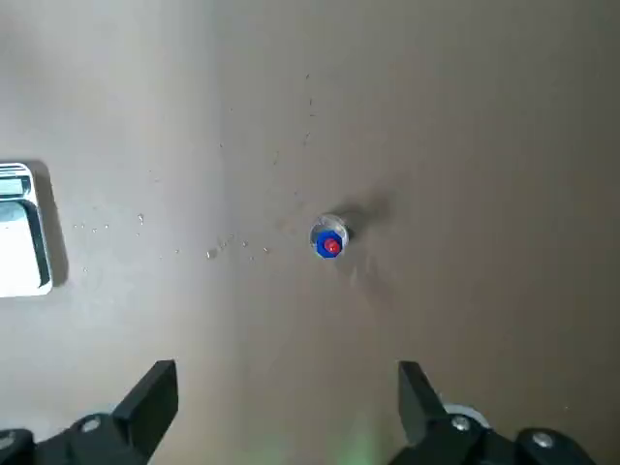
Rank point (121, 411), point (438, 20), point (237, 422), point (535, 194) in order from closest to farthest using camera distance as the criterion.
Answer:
point (121, 411)
point (438, 20)
point (535, 194)
point (237, 422)

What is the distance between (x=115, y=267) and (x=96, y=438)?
0.57 m

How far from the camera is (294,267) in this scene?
1.958 feet

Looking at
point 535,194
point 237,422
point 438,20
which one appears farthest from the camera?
point 237,422

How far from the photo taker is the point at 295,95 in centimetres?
54.8

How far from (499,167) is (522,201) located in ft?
0.21

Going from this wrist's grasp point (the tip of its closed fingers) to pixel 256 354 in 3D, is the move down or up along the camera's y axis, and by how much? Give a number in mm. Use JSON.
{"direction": "down", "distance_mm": 146}

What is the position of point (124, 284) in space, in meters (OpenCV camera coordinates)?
(-0.302, 0.081, 0.604)

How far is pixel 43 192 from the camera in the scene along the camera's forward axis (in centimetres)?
57.7

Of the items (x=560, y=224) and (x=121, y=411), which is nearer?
(x=121, y=411)

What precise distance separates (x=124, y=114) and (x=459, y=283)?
578mm

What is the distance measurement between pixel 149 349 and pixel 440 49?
0.65m

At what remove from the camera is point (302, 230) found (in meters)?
0.58

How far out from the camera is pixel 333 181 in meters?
0.57

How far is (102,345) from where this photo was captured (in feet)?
2.05

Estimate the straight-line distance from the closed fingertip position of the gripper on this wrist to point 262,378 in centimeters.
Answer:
51.9

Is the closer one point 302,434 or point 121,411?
point 121,411

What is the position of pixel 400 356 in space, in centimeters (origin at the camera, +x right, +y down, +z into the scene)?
(14.9, 20.3, 62.3)

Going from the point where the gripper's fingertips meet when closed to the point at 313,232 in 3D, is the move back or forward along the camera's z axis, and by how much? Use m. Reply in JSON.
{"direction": "forward", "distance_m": 0.369}

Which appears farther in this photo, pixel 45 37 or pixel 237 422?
pixel 237 422

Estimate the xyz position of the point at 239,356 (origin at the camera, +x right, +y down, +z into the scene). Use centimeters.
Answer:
(-11.9, 20.4, 62.6)

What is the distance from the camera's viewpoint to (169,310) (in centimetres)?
61.2

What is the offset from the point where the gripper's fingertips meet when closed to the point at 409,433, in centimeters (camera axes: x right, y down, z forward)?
(4.0, 1.0, -3.5)

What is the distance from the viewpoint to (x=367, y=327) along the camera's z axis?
2.015 ft

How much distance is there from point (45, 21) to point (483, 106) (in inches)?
25.37

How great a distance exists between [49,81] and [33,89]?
0.03m

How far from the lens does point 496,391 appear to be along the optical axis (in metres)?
0.63
